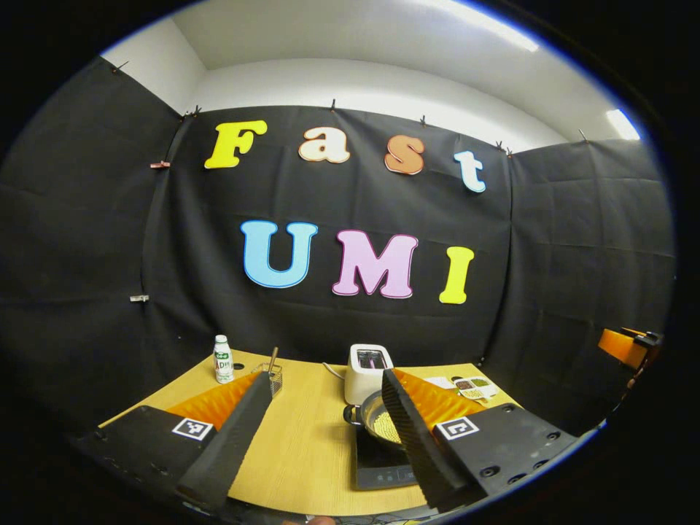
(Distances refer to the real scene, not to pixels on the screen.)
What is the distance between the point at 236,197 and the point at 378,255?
2.272ft

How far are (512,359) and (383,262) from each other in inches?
37.94

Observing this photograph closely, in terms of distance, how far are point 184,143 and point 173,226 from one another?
55.4cm

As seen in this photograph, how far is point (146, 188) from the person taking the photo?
2.394ft

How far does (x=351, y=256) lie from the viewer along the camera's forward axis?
98.4cm

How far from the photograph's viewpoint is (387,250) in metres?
1.002

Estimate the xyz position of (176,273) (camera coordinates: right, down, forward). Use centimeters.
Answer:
(-78.9, 5.4, 84.9)

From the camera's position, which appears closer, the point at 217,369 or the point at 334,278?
the point at 217,369

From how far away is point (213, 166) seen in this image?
2.890ft

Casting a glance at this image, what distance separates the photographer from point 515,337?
0.966m

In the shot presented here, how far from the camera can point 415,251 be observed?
1020mm

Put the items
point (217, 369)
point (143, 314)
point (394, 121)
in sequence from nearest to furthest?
point (217, 369), point (143, 314), point (394, 121)

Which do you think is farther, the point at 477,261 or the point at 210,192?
the point at 477,261

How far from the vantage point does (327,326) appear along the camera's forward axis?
0.969 meters

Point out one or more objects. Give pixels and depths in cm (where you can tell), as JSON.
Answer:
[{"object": "steel pot", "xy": [373, 423]}, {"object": "white toaster", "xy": [367, 371], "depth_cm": 57.3}, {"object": "small bottle", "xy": [222, 359], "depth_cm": 58.9}, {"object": "glass cup", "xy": [275, 377]}, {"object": "black induction cooktop", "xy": [379, 461]}]

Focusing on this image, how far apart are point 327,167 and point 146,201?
893 millimetres

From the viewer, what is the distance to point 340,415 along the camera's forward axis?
1.716 feet

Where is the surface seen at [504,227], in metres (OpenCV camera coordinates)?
(0.860, -0.220, 1.078)
